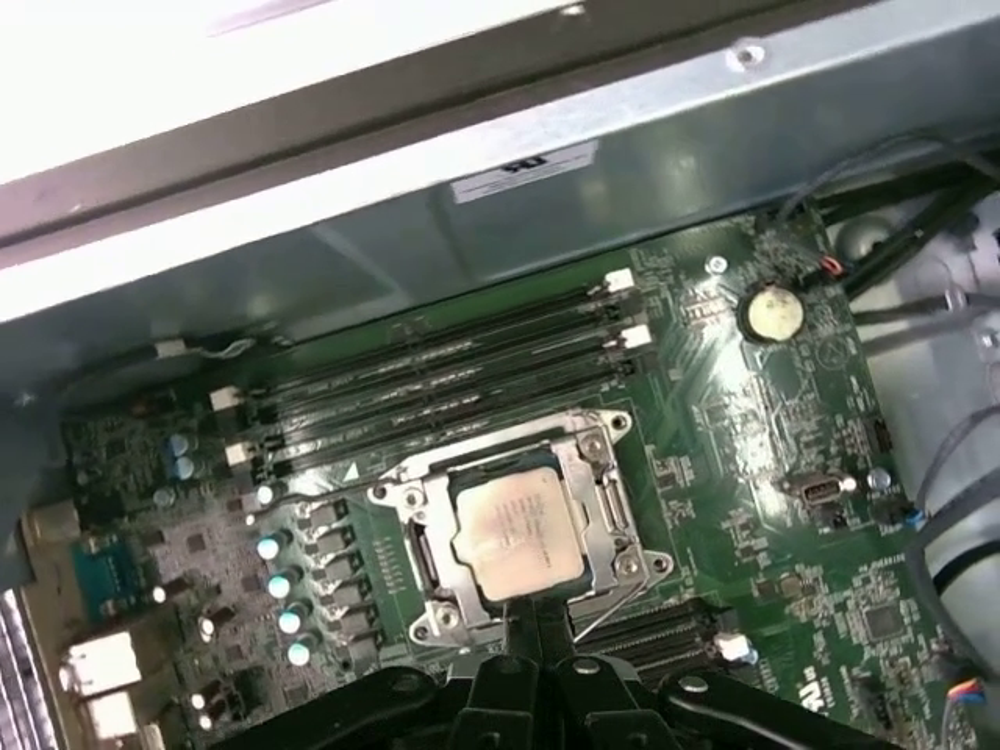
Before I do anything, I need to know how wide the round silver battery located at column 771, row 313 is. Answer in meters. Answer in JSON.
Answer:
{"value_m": 0.022}
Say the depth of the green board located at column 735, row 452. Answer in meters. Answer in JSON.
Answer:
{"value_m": 0.233}
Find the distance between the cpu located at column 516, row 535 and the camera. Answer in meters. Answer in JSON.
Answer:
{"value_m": 0.226}
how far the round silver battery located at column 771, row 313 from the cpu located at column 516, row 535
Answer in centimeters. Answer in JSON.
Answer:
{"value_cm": 12.4}
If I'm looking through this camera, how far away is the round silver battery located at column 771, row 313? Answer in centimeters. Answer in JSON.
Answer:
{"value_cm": 22.7}
